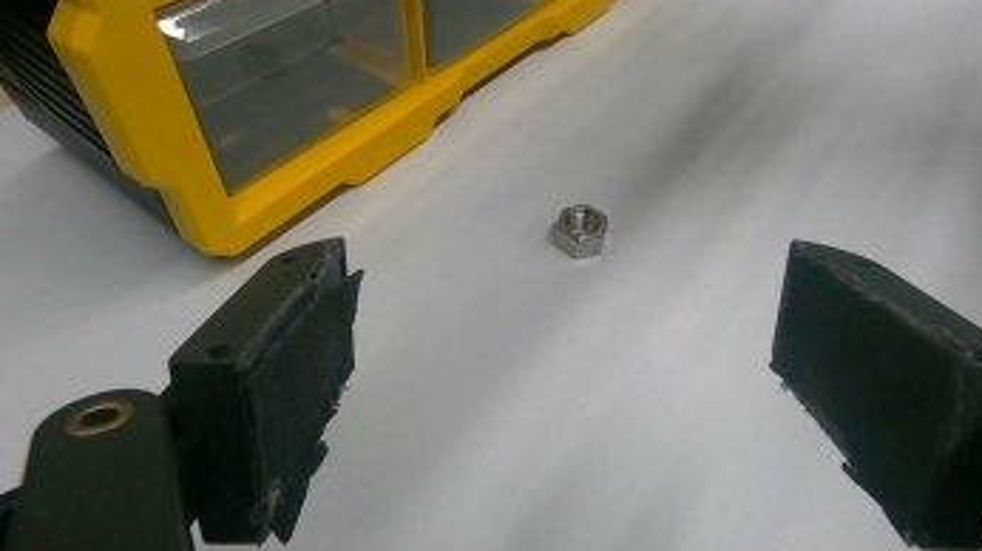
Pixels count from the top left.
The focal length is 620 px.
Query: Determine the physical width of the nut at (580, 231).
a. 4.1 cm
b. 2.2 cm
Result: b
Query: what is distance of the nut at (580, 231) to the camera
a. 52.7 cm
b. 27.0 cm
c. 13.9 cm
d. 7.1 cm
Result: b
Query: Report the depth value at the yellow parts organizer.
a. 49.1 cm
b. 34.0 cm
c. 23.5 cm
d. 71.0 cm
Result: c
